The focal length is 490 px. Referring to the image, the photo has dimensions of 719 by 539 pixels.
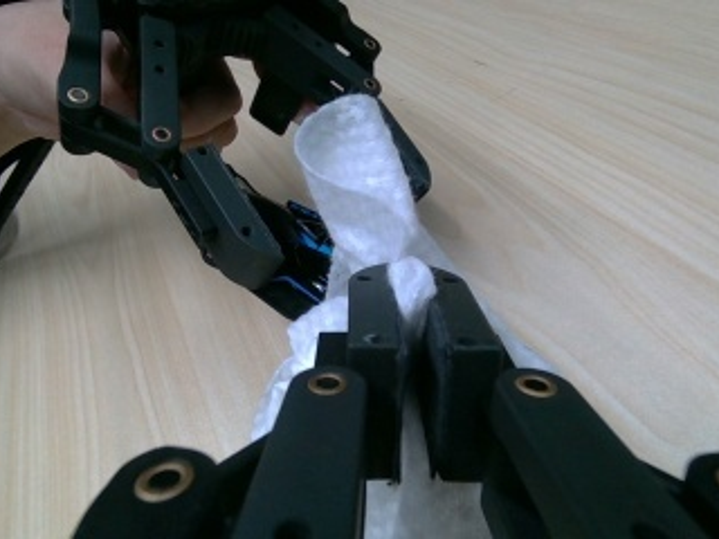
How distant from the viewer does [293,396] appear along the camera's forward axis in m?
0.07

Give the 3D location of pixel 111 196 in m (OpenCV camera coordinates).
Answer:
(-0.172, -0.051, 0.336)

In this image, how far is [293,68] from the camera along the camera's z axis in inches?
7.32

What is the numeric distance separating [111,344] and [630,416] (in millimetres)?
222

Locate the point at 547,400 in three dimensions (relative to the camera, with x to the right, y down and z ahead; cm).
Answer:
(2.5, 1.7, 6.4)

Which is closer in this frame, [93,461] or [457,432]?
[457,432]

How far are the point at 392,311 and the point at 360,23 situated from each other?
413mm

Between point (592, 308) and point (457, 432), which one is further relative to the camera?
point (592, 308)

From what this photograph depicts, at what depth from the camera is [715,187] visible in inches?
8.04

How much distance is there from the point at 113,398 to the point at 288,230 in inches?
4.63

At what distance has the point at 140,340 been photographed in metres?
0.23

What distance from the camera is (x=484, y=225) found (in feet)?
0.74

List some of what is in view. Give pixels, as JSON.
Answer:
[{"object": "crumpled white wipe", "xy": [362, 192]}]

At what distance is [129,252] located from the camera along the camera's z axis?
0.28m

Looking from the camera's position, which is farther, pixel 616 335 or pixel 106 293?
pixel 106 293

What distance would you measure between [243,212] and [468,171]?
15.1 cm

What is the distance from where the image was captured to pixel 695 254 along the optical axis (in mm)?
186

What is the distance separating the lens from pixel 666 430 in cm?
14.8
